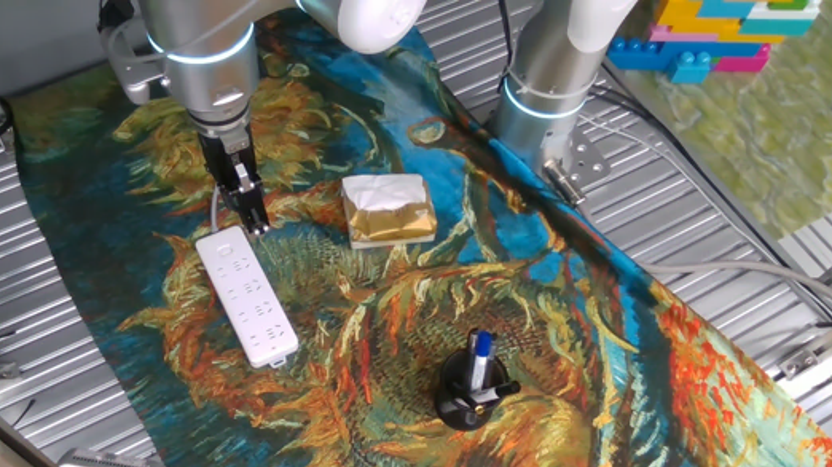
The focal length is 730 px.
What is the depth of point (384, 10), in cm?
61.8
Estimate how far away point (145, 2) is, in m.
0.634
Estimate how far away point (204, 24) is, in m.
0.643
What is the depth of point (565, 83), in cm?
101.7
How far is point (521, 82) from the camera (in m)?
1.050
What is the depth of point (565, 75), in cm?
100.4
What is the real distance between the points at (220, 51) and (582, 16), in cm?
47.1
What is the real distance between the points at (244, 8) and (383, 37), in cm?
13.1
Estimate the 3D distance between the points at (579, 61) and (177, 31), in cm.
57.0
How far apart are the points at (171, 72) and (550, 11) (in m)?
0.507
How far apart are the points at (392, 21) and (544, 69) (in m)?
0.437
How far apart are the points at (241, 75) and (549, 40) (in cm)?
45.8
